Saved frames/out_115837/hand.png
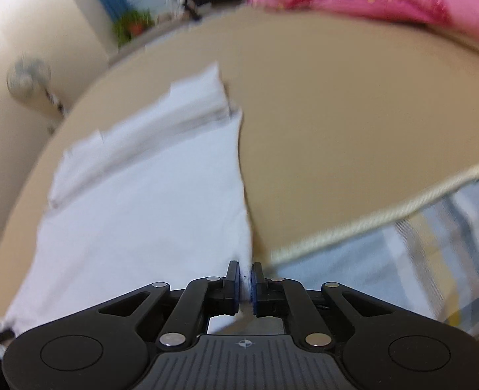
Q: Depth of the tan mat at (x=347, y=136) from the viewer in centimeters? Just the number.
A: 28.9
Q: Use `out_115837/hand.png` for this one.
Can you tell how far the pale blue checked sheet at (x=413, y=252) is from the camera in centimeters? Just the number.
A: 18.1
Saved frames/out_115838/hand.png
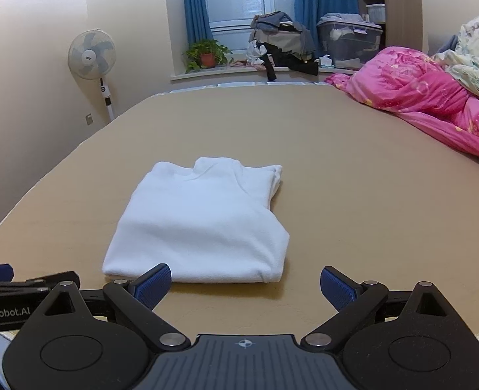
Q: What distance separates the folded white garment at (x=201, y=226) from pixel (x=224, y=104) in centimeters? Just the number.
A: 87.8
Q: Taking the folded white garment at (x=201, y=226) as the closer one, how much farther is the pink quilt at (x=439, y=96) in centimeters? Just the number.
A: 38.9
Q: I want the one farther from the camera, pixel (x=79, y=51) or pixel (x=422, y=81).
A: pixel (x=79, y=51)
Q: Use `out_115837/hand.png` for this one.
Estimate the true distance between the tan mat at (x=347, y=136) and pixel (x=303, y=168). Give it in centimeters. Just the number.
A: 7.7
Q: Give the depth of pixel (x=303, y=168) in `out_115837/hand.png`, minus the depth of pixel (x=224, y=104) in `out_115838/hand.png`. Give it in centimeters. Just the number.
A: -78.1
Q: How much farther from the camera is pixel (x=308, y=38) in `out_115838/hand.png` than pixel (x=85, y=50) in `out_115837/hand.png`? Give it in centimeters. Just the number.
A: 38.2
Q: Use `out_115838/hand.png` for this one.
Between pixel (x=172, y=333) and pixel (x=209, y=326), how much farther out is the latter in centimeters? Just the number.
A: 18.7
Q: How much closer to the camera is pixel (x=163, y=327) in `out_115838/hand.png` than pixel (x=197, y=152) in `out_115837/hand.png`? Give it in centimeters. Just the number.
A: 30.1
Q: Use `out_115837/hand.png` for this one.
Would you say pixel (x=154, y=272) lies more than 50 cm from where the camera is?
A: No.
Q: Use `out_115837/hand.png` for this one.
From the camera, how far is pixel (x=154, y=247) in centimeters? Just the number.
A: 28.3
